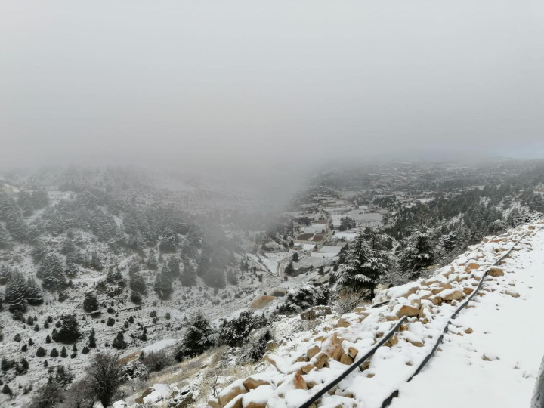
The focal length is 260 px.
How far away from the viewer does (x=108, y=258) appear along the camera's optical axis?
73688mm

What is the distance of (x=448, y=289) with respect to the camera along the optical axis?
5633 millimetres

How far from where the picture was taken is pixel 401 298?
18.1 ft

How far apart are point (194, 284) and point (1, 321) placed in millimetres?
38322

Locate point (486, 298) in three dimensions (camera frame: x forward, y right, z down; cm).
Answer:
(565, 464, 203)

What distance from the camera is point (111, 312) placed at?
185 ft

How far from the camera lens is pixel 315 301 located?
990 inches

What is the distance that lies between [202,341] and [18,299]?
46.7 metres

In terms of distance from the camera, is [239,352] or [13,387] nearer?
[239,352]

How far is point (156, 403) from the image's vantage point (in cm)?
904

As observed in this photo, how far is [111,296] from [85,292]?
17.8ft

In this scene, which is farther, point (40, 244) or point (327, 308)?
point (40, 244)

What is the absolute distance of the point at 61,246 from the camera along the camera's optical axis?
69438mm

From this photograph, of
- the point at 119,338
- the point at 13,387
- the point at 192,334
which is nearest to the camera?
the point at 192,334

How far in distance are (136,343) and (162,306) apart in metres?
14.2

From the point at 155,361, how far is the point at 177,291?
4155 cm

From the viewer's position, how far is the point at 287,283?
78.4 meters

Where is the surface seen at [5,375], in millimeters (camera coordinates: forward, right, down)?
(38188, -38845, 25070)

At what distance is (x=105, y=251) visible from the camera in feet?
248

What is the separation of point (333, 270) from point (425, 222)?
53.7 meters

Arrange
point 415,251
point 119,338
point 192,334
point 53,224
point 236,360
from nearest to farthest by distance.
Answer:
1. point 236,360
2. point 415,251
3. point 192,334
4. point 119,338
5. point 53,224

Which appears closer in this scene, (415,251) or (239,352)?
(239,352)

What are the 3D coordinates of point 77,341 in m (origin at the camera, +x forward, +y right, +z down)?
(47.12, -35.02, 24.68)
